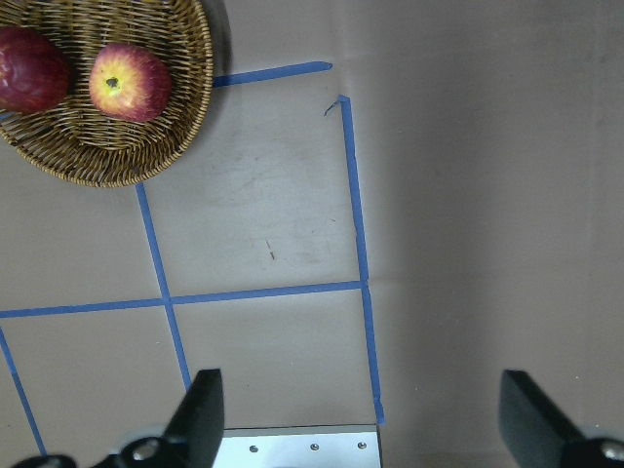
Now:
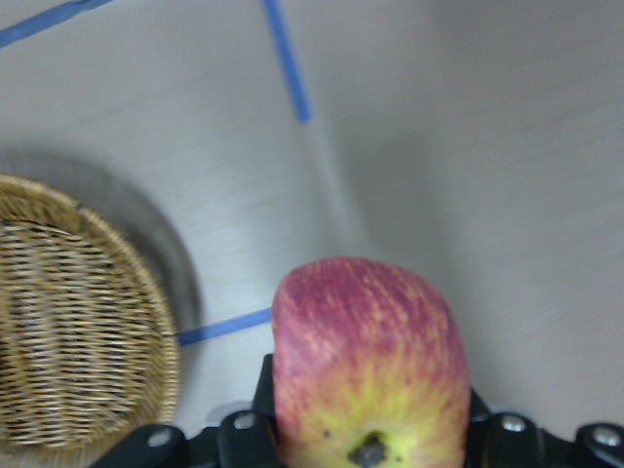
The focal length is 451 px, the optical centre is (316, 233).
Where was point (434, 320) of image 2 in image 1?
moved
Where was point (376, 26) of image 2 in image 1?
out of view
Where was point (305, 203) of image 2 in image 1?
out of view
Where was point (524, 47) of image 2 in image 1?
out of view
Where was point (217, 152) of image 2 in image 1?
out of view
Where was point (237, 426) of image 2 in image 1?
on the gripper
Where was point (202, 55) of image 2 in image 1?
out of view
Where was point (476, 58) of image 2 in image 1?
out of view
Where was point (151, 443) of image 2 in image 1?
on the gripper
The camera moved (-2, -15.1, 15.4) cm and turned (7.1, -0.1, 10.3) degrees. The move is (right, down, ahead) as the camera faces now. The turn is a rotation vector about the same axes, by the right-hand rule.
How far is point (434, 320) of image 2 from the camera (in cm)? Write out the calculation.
In image 1: it moved, so can't triangulate
Estimated depth ≈ 11.9 cm
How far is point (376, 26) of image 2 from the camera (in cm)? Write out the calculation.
In image 1: out of view, so can't triangulate
Estimated depth ≈ 28.9 cm
